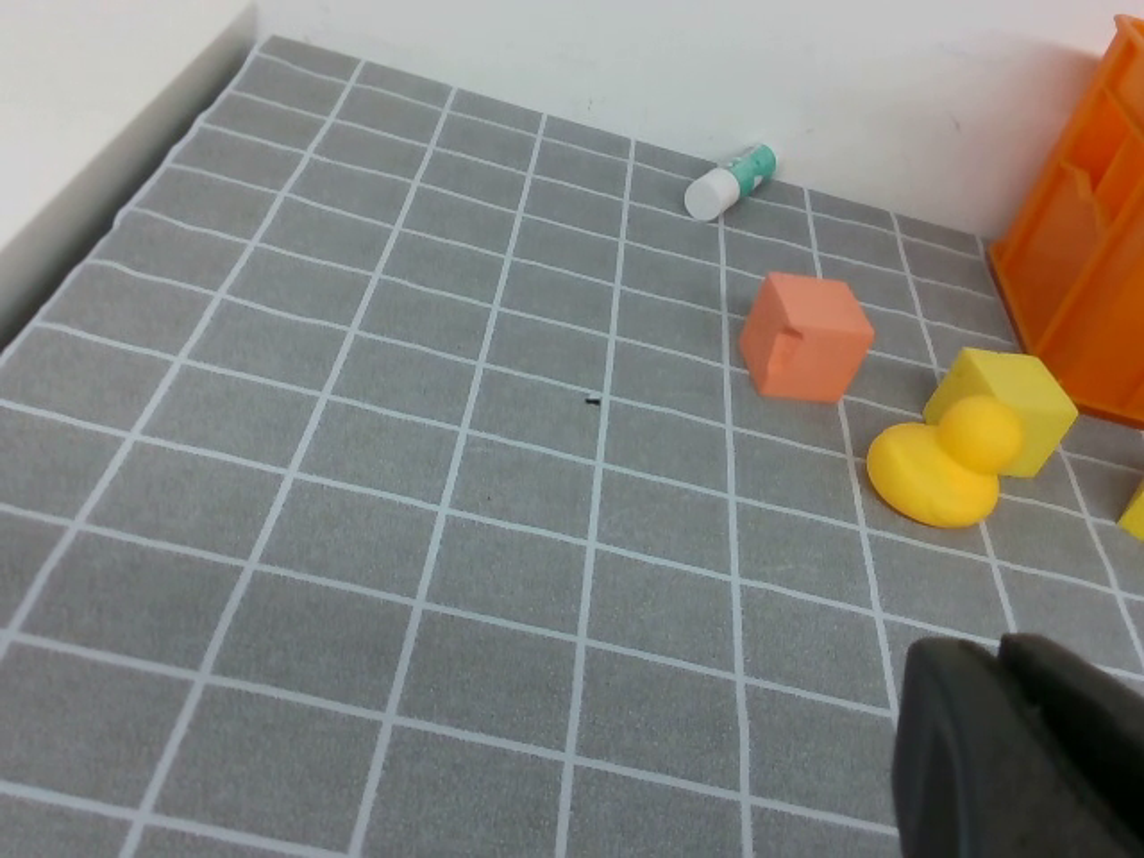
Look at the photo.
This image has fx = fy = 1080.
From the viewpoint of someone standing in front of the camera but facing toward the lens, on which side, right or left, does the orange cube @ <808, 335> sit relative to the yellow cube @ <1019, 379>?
Right.
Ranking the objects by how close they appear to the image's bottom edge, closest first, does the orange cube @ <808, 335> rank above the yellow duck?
No.
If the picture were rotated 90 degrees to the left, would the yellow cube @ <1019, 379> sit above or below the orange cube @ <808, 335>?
Above.
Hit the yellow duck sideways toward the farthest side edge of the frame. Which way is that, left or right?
Left.
